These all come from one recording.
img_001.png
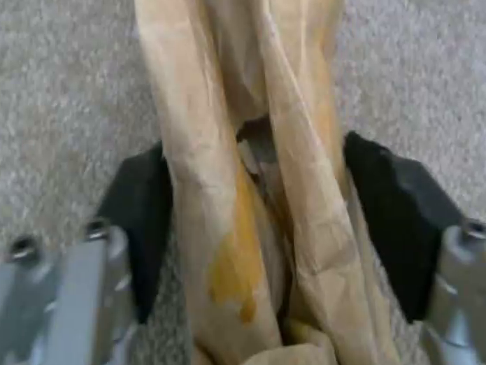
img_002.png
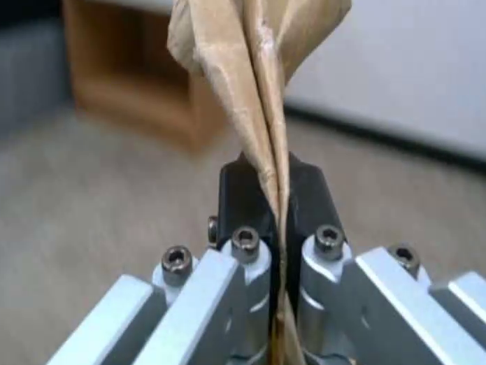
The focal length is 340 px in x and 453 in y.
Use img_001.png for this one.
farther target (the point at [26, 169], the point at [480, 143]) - the point at [480, 143]
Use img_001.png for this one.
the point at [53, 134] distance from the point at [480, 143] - 21.0 centimetres
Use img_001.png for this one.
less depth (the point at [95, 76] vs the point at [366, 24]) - the point at [95, 76]
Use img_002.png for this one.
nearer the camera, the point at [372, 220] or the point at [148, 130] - the point at [372, 220]
